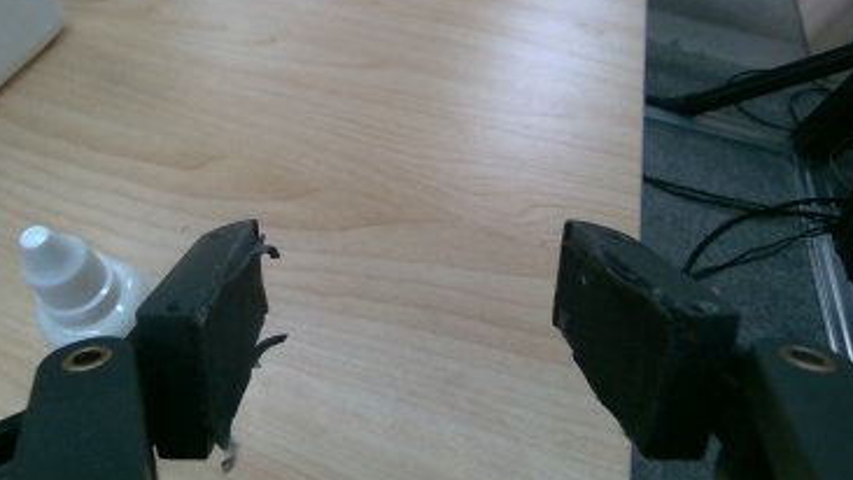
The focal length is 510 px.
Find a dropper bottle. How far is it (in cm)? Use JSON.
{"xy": [78, 285], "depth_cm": 12.8}
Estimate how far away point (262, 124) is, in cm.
25.9
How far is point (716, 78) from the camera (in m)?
1.207
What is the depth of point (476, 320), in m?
0.201
